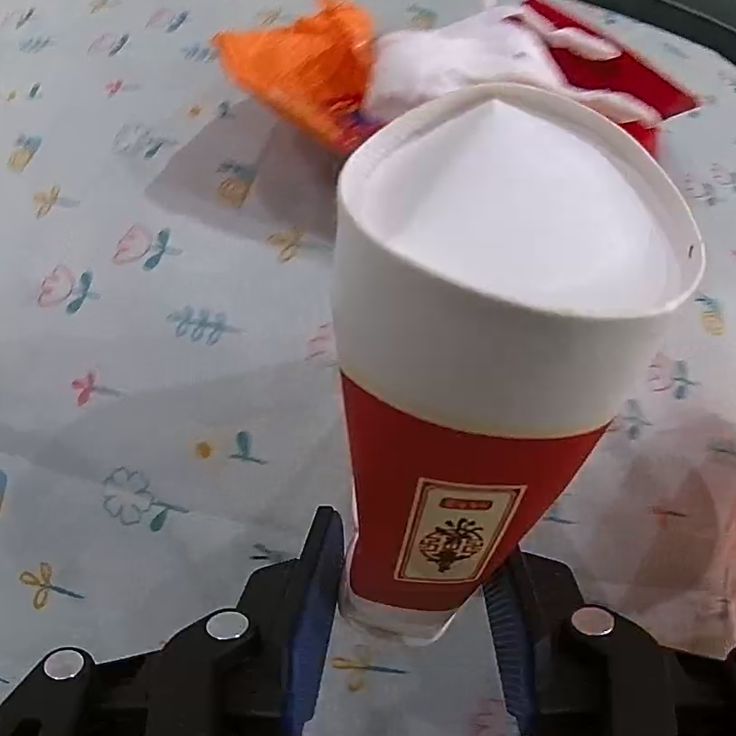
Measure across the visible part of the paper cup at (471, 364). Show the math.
Actual size: about 3.7 cm
Edges: (333, 276), (594, 443)
Apparent size = sqrt((594 - 333)^2 + (443 - 276)^2) = 310 px
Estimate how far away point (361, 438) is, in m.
0.07
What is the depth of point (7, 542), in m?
0.13
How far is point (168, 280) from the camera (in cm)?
17.0
